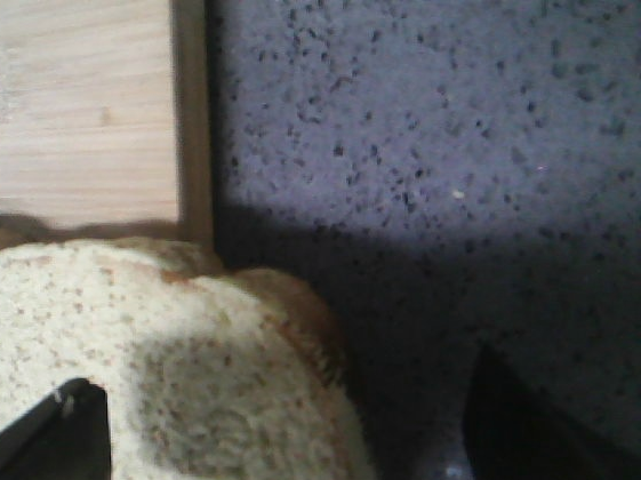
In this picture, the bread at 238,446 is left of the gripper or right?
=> left
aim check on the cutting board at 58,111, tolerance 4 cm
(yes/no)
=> no
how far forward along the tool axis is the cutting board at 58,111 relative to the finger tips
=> Approx. 6.6 cm.
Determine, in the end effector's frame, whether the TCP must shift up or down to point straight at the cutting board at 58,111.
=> It's up in the gripper's frame.
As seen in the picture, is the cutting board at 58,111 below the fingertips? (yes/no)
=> No.
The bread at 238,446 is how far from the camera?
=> Maybe 12.4 cm.
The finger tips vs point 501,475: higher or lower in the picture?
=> In the picture, the finger tips appear higher than point 501,475.
